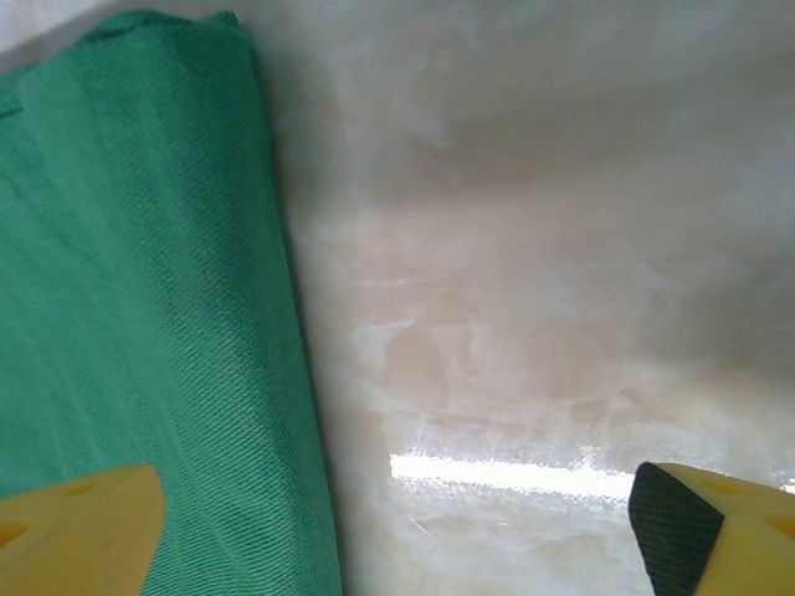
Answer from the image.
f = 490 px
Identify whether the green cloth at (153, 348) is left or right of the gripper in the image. I'm going with left.
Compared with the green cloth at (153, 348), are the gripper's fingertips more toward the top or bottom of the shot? The gripper's fingertips are nearer the bottom of the shot than the green cloth at (153, 348).
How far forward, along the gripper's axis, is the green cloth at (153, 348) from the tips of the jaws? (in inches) 2.3 in more.
